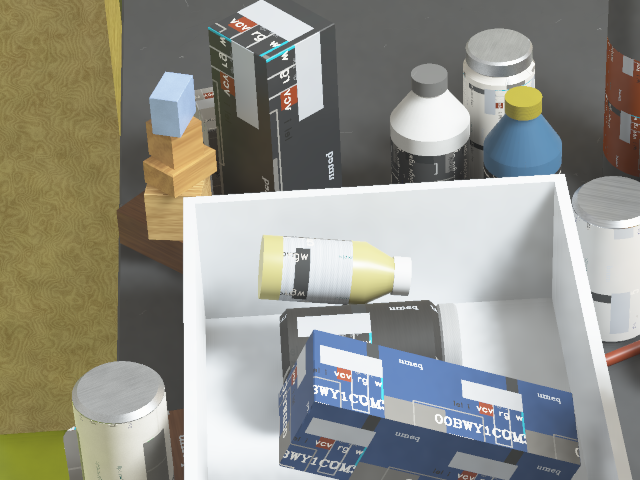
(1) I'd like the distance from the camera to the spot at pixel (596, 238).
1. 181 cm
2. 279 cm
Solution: 1
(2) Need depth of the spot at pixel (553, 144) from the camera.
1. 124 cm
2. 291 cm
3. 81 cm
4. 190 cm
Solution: 4
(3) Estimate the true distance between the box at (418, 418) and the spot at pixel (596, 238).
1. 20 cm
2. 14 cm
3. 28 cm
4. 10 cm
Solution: 3
